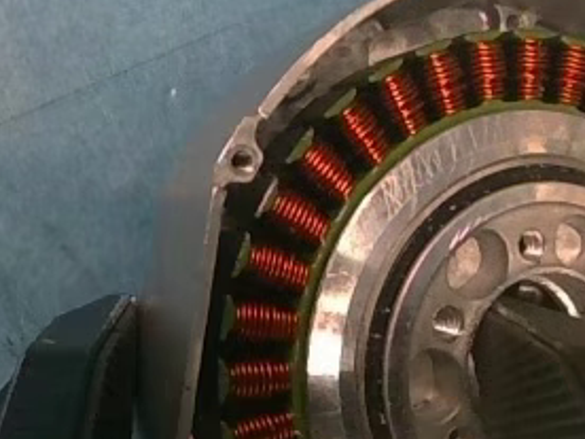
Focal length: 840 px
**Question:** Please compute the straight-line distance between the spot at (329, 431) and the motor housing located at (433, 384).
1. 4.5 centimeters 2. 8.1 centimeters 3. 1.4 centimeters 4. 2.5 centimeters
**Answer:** 3

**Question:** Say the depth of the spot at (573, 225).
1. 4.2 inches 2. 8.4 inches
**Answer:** 1

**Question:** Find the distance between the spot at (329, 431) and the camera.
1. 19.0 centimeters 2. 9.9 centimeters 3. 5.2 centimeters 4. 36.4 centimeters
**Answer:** 2

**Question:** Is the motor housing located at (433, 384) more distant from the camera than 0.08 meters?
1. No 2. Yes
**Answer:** 2

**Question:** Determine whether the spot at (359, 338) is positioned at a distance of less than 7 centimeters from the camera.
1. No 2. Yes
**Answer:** 1

